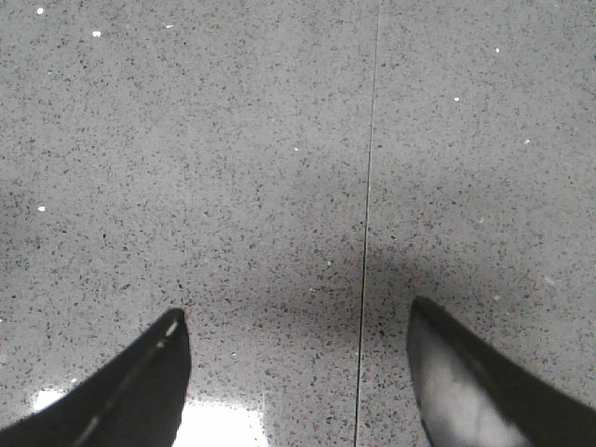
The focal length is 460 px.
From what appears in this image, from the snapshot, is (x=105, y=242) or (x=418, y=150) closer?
(x=105, y=242)

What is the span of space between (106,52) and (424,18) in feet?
0.775

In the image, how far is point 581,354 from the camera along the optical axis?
29.7 cm

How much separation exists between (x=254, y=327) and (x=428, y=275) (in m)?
0.119

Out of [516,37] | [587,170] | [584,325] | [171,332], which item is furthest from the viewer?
[516,37]

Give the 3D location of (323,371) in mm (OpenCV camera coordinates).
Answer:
(18, 99, 289)

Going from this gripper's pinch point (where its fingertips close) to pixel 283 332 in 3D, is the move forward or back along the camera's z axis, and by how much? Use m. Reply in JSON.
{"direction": "forward", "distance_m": 0.177}

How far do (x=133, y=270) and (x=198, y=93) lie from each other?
0.431 ft

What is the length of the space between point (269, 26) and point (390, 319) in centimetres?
22.8

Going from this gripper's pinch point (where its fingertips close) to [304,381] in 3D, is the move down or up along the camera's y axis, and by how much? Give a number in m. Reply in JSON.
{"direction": "down", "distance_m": 0.073}

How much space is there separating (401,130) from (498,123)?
70 millimetres

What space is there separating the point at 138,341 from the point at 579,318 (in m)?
0.303

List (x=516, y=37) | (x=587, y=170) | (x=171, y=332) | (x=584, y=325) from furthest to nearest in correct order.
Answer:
(x=516, y=37) → (x=587, y=170) → (x=584, y=325) → (x=171, y=332)

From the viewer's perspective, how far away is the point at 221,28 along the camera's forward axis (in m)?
0.342

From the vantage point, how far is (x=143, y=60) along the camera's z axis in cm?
33.3

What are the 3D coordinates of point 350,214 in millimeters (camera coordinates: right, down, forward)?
(38, 1, 313)

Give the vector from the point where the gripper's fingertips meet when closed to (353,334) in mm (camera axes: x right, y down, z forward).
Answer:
(34, 46, 178)

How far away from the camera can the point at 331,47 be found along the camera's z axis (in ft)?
1.120

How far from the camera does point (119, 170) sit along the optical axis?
0.314 m

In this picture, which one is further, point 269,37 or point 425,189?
point 269,37

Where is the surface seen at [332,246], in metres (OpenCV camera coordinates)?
(0.025, 0.022, 0.307)

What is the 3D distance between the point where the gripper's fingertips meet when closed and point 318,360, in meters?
0.185

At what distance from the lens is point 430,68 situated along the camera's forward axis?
0.340m

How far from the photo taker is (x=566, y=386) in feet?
0.958

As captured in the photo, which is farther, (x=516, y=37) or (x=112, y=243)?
(x=516, y=37)

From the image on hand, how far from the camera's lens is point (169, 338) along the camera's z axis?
0.096 meters

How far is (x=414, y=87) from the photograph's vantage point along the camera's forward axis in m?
0.336
